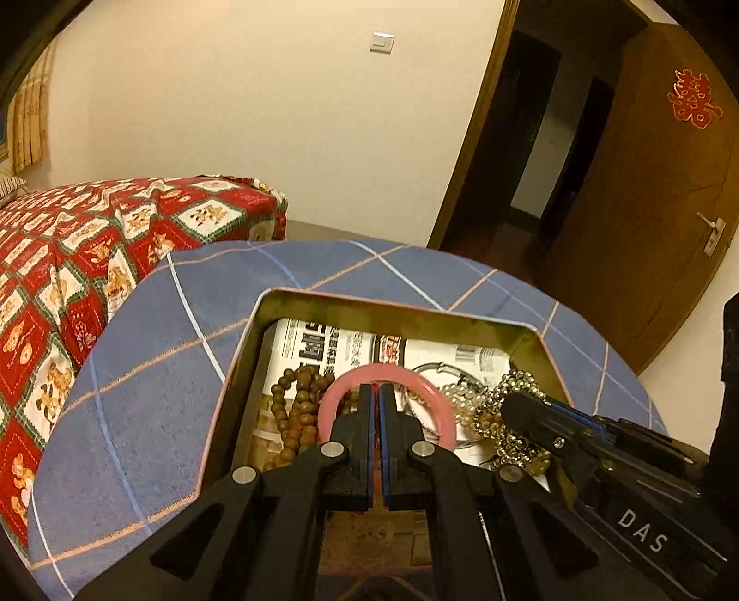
Operator: I'd like the distance from the camera to the point at [543, 422].
Robot: 10.0 cm
Operator: Say which is more distant from the camera: the point at [219, 429] or the point at [226, 167].
Robot: The point at [226, 167]
Operator: Distance of the point at [351, 394] from camera < 8 cm?
Robot: Nope
Operator: How far does the camera sit from the point at [275, 296]?
Robot: 16.9 cm
